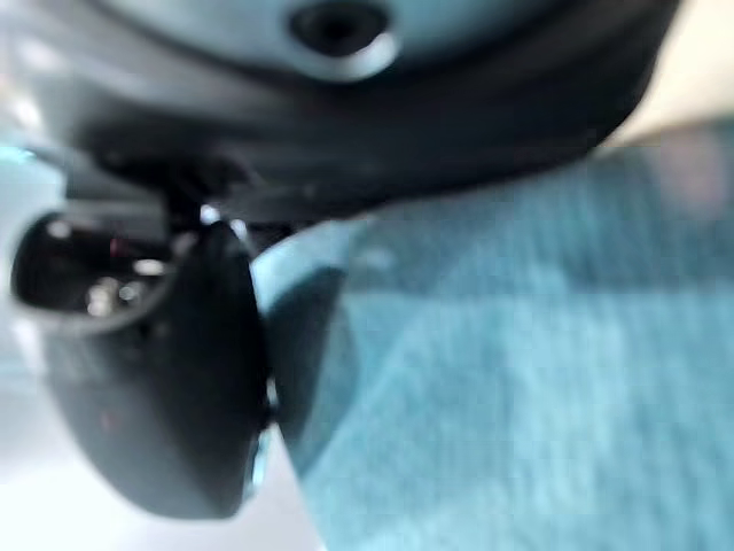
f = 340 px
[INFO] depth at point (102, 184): 60 millimeters
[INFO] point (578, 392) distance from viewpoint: 82 millimeters
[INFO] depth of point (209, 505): 82 millimeters
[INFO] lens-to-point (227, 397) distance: 78 millimeters
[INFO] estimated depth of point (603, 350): 76 millimeters
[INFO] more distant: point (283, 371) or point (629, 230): point (283, 371)
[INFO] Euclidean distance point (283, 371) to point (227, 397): 25 millimeters
